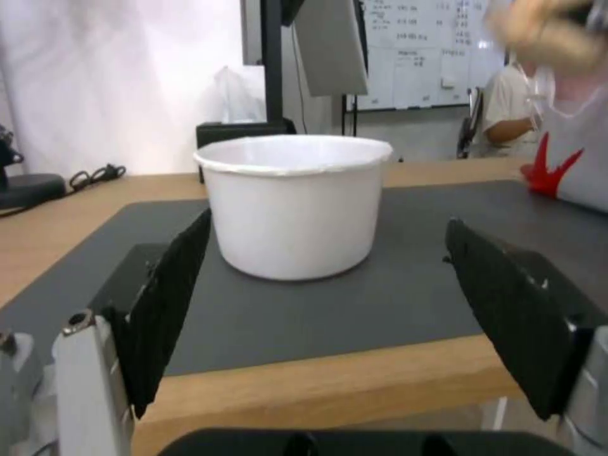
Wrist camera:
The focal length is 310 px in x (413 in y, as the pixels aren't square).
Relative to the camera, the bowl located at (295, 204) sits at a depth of 29.2 cm.
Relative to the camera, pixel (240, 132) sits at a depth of 69.3 cm.
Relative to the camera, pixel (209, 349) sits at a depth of 24.0 cm.
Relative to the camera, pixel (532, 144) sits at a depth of 172.1 cm.
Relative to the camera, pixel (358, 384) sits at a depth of 21.4 cm.
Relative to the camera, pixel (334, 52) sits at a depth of 182.2 cm.
